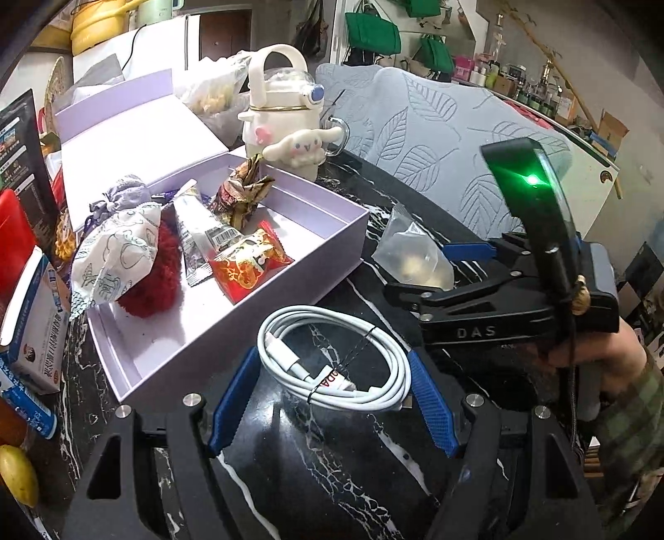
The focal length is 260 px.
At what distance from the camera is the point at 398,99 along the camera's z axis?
43.1 cm

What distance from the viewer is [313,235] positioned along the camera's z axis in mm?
262

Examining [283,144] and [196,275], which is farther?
[283,144]

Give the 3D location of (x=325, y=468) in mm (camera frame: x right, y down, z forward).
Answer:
(-3, 114, 125)

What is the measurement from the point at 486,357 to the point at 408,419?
3.67 inches

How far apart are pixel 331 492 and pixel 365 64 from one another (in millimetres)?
2149

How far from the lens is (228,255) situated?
194mm

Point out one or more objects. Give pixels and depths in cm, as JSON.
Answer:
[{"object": "red woolly ball", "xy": [154, 274], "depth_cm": 15.9}, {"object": "black white-veined marble desk", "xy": [352, 478], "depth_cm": 12.1}, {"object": "red-and-gold snack packet", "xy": [245, 266], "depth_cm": 18.8}]

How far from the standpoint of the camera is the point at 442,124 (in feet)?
1.32

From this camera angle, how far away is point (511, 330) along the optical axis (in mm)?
104

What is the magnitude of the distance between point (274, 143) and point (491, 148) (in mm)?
221

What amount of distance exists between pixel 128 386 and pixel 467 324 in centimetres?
19.4

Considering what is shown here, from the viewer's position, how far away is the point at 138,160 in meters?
0.23

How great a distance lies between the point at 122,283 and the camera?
12.5 cm

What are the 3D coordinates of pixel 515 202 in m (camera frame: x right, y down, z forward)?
(0.088, -0.037, 0.094)

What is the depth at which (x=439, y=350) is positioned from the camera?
18.6 cm

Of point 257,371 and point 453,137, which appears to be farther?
point 453,137
